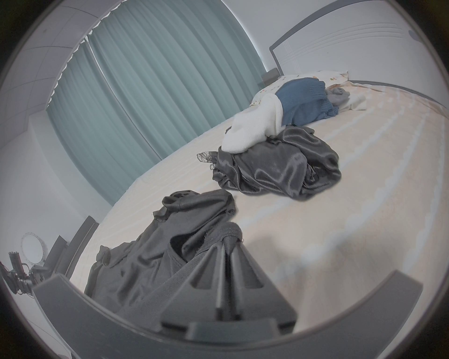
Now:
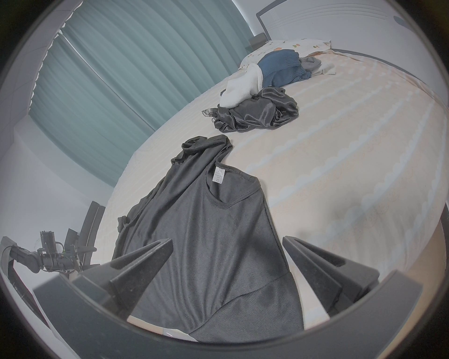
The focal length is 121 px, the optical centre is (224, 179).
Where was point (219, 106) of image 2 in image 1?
[220, 149]
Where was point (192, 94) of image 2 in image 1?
[202, 127]
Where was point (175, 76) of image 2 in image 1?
[187, 107]
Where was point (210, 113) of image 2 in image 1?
[209, 157]
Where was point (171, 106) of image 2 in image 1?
[180, 137]
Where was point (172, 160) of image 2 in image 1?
[153, 213]
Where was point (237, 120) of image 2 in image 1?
[244, 175]
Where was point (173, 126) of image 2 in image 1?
[175, 160]
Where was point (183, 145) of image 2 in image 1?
[165, 199]
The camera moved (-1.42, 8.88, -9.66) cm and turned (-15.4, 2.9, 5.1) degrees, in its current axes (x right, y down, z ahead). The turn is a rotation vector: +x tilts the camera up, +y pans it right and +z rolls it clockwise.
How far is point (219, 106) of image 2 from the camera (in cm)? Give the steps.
Same point in image 1: (220, 149)
Lens distortion: too large to triangulate
Depth ≈ 32.9 cm
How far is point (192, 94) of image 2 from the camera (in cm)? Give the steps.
Same point in image 1: (202, 127)
Lens distortion: too large to triangulate
Depth ≈ 125.0 cm
